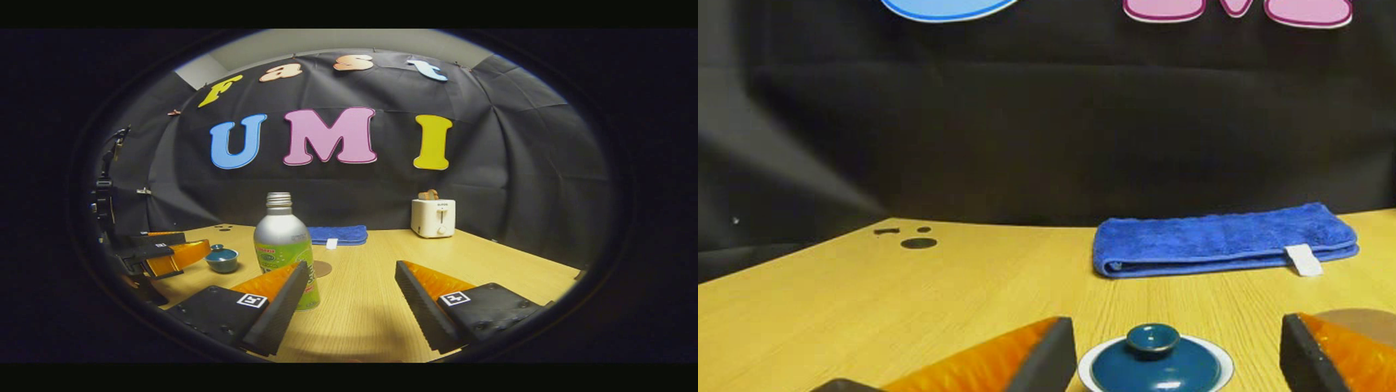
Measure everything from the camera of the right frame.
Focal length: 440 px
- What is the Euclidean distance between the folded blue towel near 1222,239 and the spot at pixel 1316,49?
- approximately 36.9 centimetres
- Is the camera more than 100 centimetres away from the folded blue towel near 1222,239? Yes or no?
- no
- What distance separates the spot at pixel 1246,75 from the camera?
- approximately 56.3 centimetres
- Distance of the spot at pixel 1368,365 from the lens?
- approximately 8.8 centimetres
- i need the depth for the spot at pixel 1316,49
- approximately 52.2 centimetres
